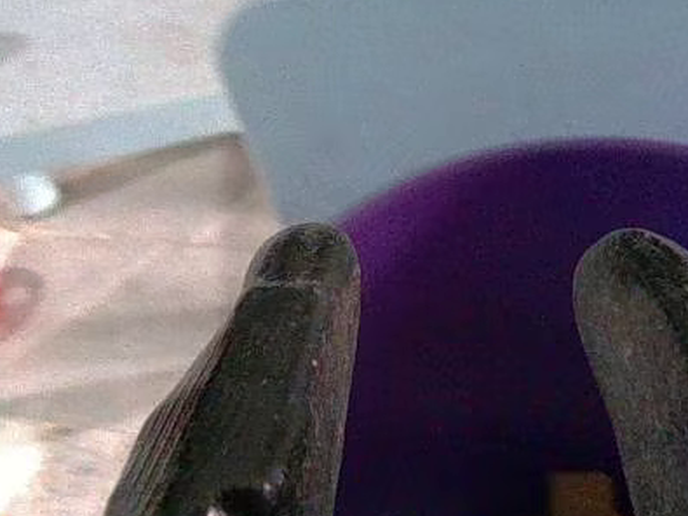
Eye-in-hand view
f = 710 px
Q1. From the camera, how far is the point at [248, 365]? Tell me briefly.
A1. Estimated at 3 inches.

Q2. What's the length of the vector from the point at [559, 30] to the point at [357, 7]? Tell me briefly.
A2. 4 inches or so.

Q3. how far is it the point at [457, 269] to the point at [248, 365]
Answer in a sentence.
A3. My estimate is 11 inches.

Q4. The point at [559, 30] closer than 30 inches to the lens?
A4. Yes.

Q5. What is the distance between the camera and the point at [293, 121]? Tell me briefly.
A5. Looks like 15 inches.

